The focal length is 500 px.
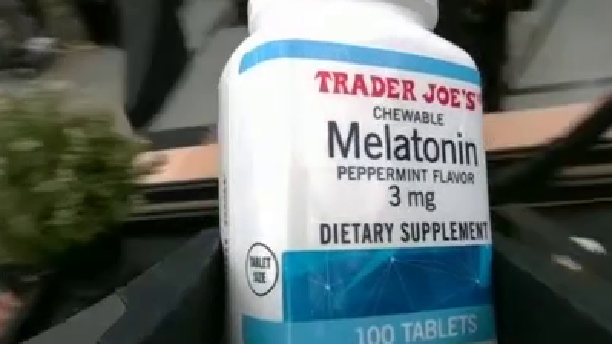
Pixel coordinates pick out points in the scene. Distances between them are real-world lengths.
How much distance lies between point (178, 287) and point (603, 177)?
49.2 cm

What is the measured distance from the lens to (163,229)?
0.572 meters

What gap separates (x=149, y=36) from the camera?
0.159 m

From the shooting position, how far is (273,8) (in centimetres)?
9.9

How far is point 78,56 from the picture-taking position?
152.05 inches

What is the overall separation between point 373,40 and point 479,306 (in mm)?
53

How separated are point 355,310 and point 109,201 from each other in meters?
0.398

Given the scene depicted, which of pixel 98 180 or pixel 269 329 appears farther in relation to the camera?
pixel 98 180

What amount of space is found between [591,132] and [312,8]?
0.432m

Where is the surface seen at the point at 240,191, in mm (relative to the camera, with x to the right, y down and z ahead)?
(-12, 3, 89)

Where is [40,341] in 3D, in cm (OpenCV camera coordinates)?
(-3.4, 2.1, 6.2)

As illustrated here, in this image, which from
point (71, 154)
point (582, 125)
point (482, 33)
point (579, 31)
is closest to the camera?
point (482, 33)

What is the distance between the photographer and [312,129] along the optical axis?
0.281 ft

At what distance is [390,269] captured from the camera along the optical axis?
85mm

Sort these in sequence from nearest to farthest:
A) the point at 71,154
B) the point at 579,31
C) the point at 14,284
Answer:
the point at 71,154 → the point at 14,284 → the point at 579,31

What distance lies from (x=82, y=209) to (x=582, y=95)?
2153mm

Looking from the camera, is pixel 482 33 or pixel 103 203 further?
pixel 103 203

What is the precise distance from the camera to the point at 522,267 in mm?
86

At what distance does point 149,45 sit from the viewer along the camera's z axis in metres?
0.158

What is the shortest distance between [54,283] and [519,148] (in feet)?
1.685

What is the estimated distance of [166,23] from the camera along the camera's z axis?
17.7 centimetres

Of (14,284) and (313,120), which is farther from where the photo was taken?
(14,284)

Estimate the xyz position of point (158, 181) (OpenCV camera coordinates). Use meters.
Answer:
(-0.190, 0.013, 0.638)
